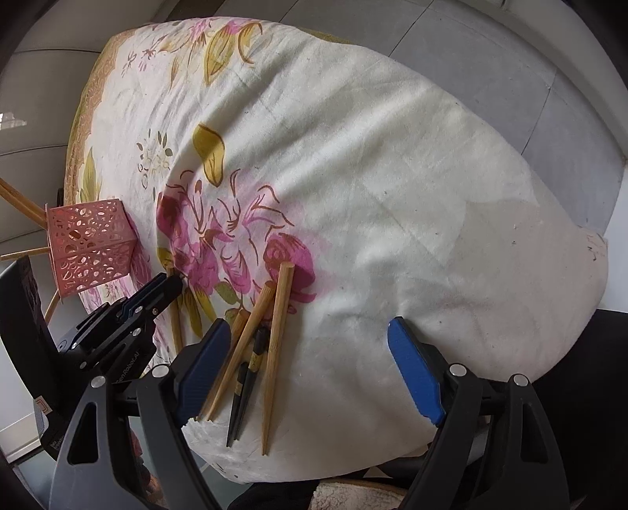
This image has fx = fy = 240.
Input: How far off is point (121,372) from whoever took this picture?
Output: 0.089 m
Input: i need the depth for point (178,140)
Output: 0.152 m
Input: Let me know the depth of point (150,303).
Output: 0.154 m
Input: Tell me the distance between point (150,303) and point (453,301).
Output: 0.198 m
